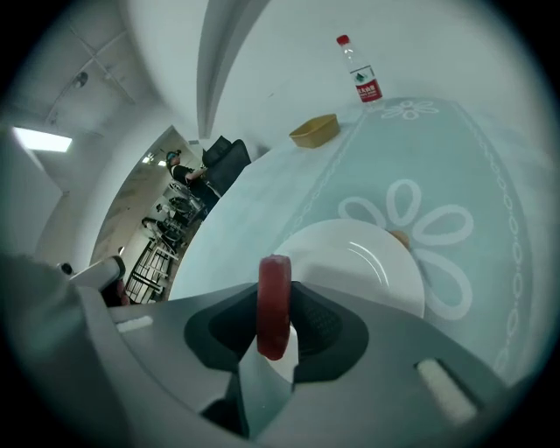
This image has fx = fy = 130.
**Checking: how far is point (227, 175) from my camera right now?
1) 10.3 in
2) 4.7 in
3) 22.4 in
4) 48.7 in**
4)

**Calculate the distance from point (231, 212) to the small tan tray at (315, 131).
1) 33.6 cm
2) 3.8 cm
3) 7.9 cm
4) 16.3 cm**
1)

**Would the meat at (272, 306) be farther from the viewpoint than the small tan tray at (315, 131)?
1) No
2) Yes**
1)

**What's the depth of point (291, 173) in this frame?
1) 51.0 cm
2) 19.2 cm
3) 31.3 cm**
3)

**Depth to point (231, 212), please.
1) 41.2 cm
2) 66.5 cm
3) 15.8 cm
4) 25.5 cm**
1)

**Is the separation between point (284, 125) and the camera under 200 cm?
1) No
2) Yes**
2)

